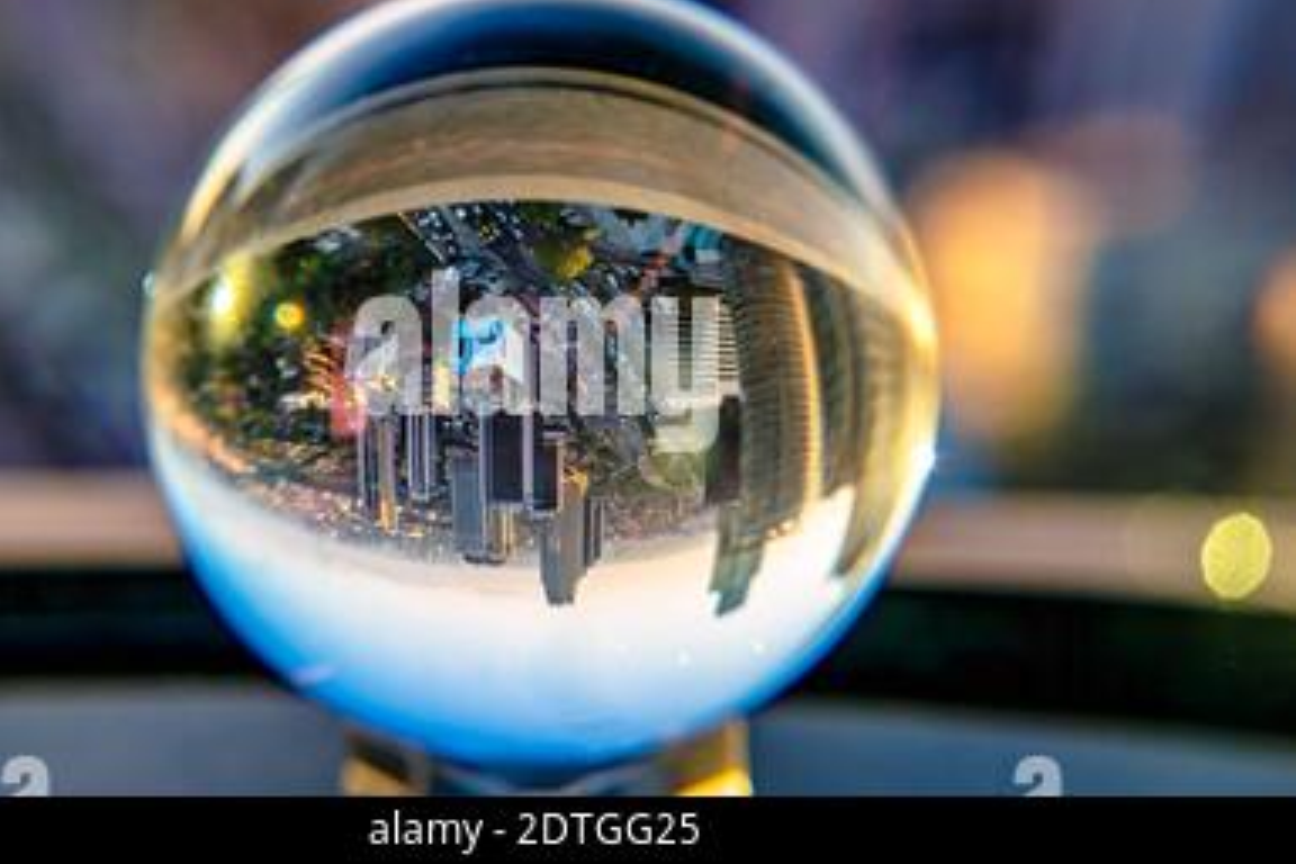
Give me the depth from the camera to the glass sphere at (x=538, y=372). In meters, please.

That's 0.220 m.

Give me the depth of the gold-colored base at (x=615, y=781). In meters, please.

That's 0.249 m.

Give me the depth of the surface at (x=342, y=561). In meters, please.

That's 0.222 m.

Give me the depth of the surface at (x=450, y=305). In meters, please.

That's 0.219 m.

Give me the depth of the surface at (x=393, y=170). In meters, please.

That's 0.221 m.

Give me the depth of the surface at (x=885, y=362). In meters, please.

That's 0.226 m.

